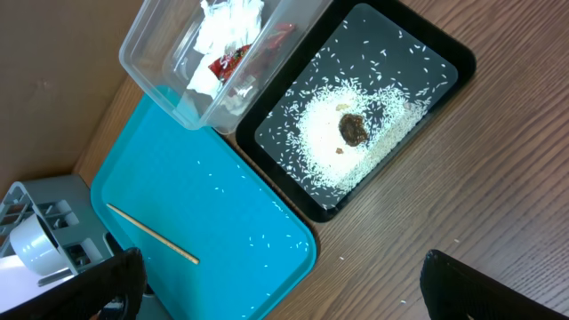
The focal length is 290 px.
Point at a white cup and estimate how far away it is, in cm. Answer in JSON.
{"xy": [32, 241], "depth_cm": 48.0}
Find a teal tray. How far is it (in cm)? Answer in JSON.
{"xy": [174, 177], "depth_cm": 51.2}
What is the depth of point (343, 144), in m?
0.400
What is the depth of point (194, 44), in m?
0.473
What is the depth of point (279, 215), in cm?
43.9
